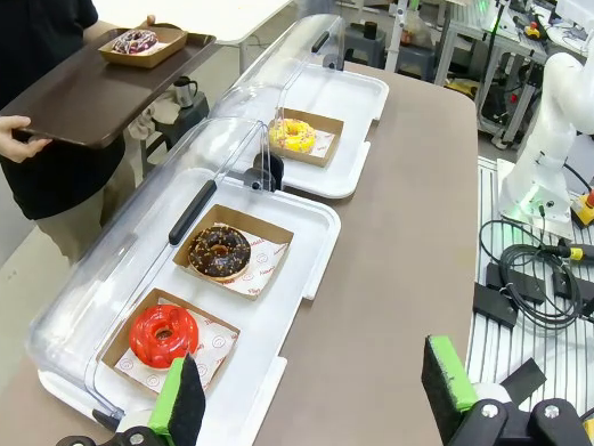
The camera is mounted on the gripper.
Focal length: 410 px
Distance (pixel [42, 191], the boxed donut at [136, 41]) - 0.38 m
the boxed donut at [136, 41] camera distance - 0.70 m
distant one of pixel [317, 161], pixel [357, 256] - pixel [317, 161]
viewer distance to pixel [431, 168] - 0.82 m
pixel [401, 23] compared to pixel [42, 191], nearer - pixel [42, 191]
